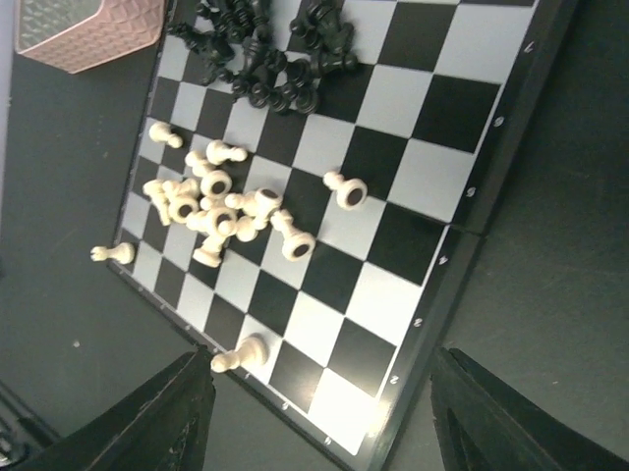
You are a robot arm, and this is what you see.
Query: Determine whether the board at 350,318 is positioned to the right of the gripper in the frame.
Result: yes
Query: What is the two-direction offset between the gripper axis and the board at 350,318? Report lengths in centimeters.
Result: right 1.6 cm; down 5.4 cm
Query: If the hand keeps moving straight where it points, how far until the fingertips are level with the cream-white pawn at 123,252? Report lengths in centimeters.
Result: ~19.8 cm
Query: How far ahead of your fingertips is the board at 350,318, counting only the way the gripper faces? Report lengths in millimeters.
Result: ~91 mm
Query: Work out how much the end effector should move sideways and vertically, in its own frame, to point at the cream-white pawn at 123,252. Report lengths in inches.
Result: left 6.2 in; down 2.9 in
